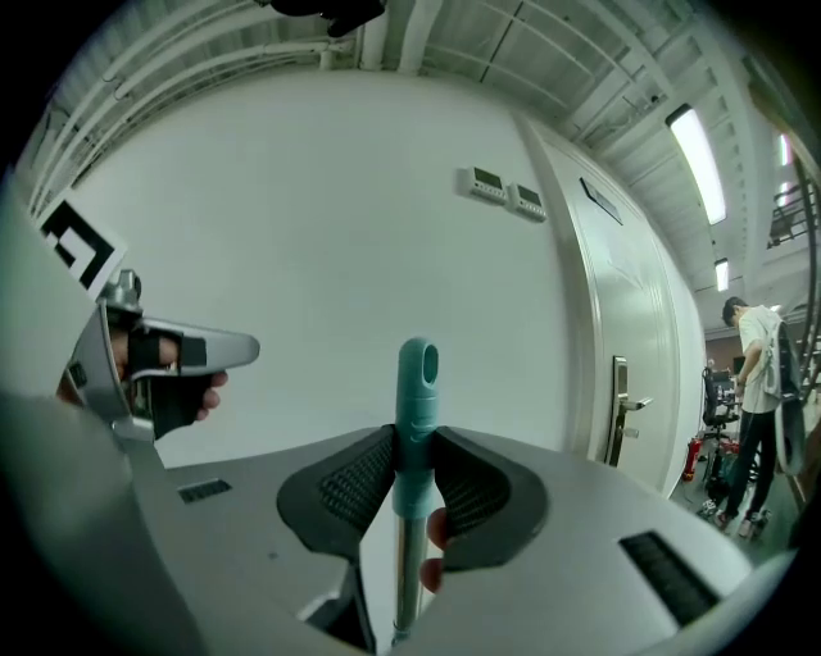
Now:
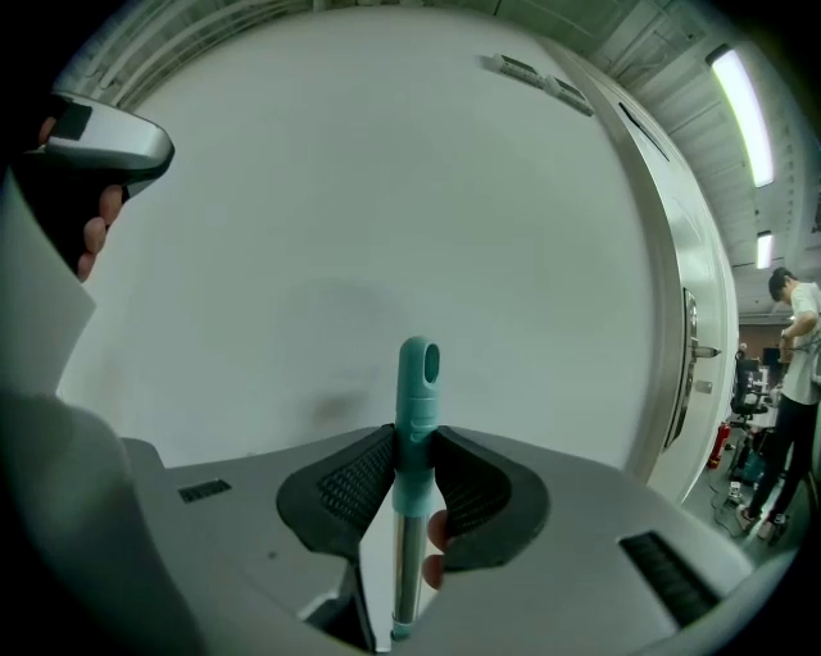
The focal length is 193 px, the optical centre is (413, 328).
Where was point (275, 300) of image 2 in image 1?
[315, 403]
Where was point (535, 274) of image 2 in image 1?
[463, 391]
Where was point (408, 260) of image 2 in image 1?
[390, 387]
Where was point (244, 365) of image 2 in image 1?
[293, 437]
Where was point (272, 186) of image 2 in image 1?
[307, 322]
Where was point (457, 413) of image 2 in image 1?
hidden
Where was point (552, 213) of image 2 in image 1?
[483, 347]
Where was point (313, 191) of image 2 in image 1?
[336, 334]
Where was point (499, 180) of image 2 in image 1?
[451, 327]
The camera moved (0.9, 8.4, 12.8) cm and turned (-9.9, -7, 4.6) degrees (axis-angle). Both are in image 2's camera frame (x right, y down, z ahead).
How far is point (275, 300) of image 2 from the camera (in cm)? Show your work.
In image 1: (315, 403)
Lens distortion: too large to triangulate
Depth by eye ≈ 12.0 cm
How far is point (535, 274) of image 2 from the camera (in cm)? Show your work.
In image 1: (463, 391)
Lens distortion: too large to triangulate
Depth by eye ≈ 14.6 cm
